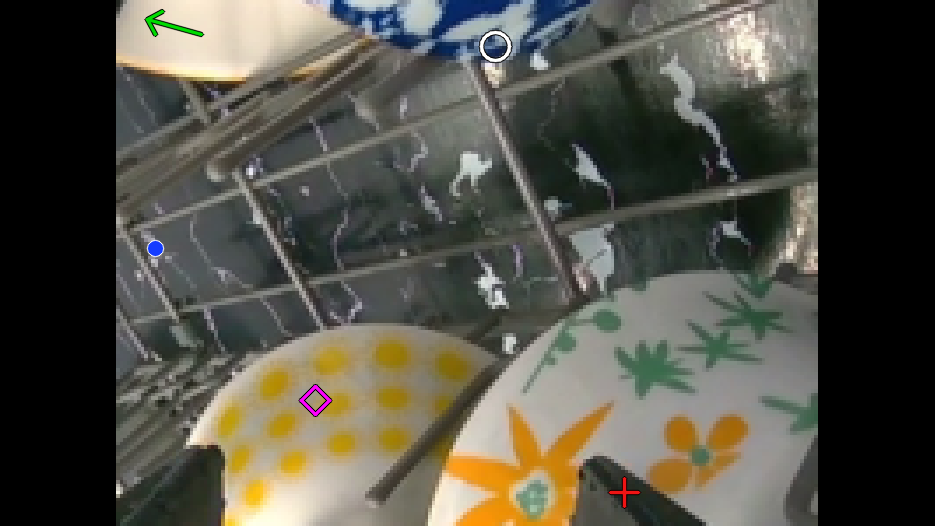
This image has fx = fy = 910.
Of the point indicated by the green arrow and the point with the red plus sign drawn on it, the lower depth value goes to the point with the red plus sign drawn on it.
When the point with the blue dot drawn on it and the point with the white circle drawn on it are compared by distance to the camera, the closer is the point with the white circle drawn on it.
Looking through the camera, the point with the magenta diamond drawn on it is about 22 centimeters away.
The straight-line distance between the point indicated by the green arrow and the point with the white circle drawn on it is 17 centimeters.
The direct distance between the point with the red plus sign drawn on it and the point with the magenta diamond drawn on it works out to 12 centimeters.
